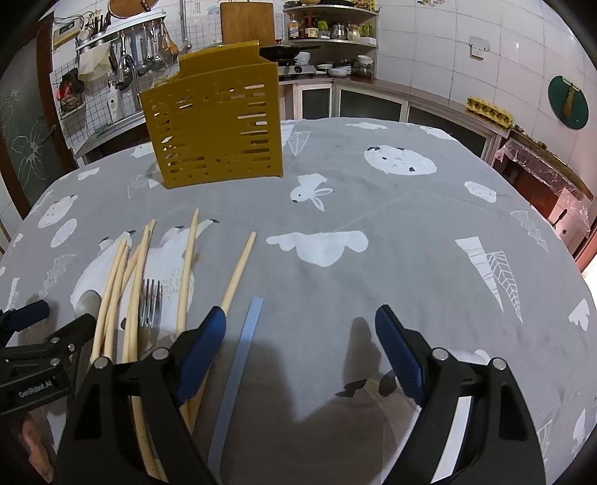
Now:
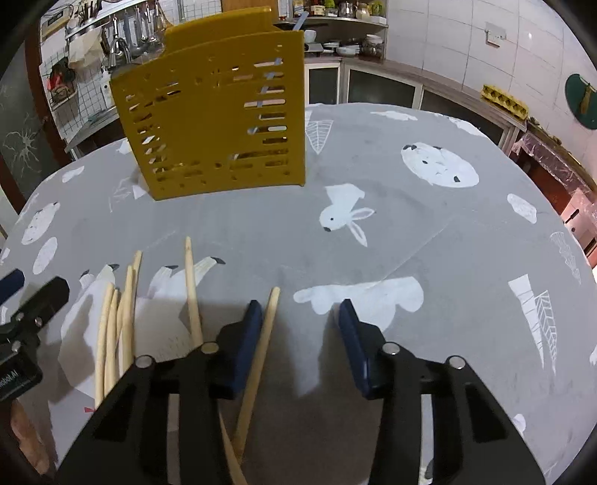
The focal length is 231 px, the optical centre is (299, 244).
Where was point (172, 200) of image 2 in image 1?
[181, 188]
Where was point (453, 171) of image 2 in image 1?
[410, 164]
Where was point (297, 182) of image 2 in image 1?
[277, 174]
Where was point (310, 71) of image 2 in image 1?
[304, 92]
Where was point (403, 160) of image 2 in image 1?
[365, 157]
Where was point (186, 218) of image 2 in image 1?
[192, 198]
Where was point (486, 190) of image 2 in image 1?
[441, 177]
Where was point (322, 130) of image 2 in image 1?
[302, 138]
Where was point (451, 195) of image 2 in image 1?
[404, 180]
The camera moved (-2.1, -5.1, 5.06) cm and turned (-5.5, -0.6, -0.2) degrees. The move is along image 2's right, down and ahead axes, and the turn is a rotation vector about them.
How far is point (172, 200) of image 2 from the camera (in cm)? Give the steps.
Same point in image 1: (181, 188)
Lens distortion: too large to triangulate
Depth by eye ≈ 19.1 cm
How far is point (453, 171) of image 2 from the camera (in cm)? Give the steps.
Same point in image 1: (410, 164)
Lens distortion: too large to triangulate
Depth by eye ≈ 21.4 cm
